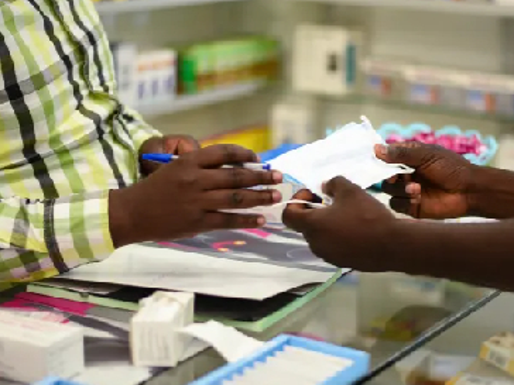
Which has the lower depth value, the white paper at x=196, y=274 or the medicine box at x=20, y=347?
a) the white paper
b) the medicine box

b

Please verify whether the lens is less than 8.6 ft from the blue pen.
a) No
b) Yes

b

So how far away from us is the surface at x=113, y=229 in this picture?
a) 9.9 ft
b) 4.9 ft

b

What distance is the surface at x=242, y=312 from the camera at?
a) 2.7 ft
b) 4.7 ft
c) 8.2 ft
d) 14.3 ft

b

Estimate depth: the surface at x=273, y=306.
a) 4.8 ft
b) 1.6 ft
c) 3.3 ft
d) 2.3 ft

a

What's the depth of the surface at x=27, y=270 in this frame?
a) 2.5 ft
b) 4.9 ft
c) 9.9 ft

b

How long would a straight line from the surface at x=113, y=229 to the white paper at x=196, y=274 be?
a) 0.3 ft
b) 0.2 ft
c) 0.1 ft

a

